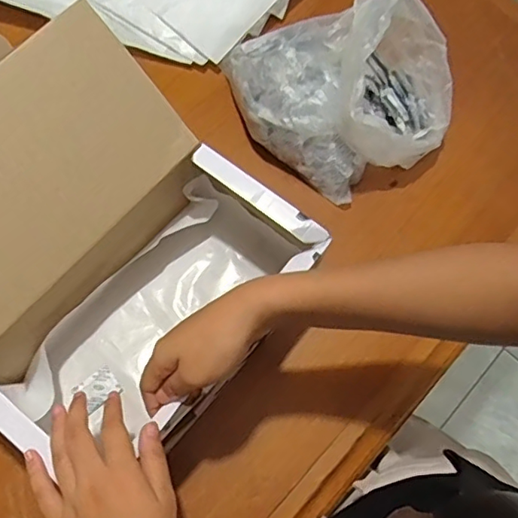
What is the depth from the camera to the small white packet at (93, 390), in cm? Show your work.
Opposite edges: (74, 393), (109, 367)
Actual size parallel to the image plane ≈ 4.0 cm
Size in the image = √((109 - 74)² + (393 - 367)²) = 44 px
Focal length ≈ 550 px
Depth = focal length · actual size / size in the image = 550 · 4.0 / 44 = 50.0 cm
